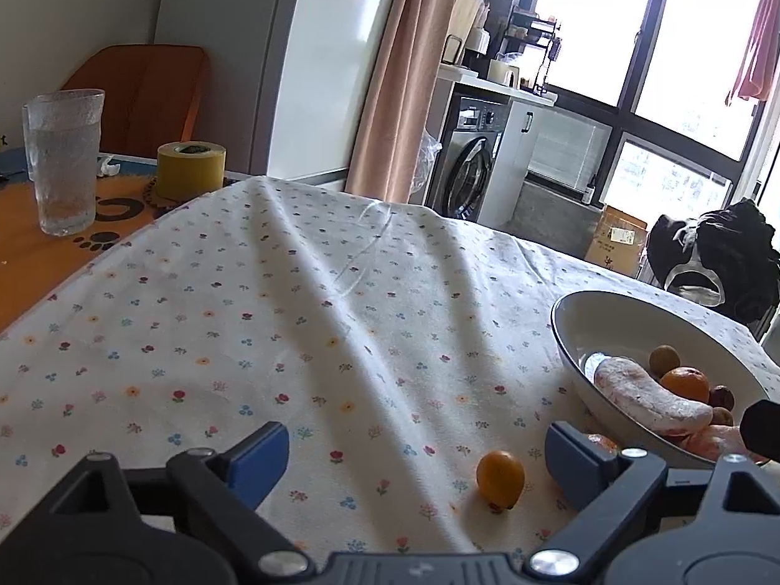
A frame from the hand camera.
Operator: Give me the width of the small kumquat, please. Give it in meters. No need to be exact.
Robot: Probably around 0.02 meters.
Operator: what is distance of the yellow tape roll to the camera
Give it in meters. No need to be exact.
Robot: It's about 0.43 meters away.
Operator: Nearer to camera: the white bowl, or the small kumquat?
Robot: Should be the small kumquat.
